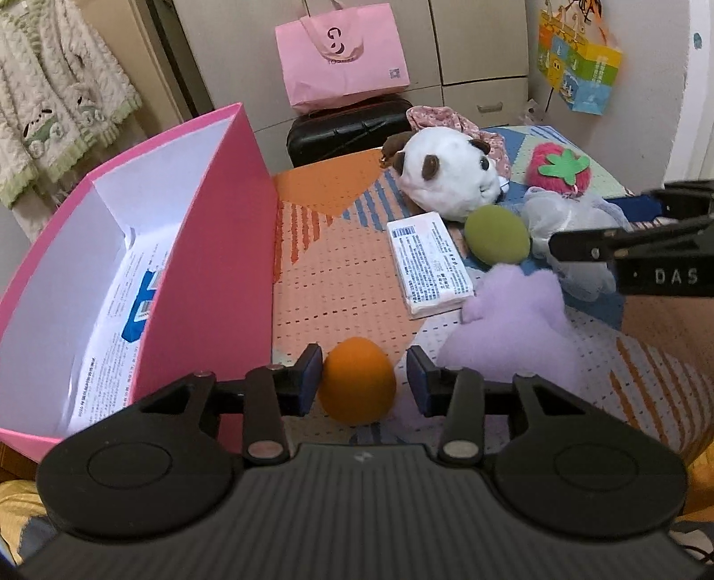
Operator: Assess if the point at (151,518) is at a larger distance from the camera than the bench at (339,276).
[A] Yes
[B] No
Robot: B
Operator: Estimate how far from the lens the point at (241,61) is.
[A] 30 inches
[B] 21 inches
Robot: A
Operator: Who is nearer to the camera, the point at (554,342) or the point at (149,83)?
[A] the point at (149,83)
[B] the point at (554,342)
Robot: B
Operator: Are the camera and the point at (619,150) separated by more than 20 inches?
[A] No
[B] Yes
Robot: B
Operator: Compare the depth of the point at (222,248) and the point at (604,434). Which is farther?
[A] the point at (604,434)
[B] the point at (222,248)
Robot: B
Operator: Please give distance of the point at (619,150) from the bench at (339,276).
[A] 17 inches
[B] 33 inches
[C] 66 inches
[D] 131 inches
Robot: B
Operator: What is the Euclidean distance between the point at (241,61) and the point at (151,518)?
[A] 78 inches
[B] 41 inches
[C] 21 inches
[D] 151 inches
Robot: B
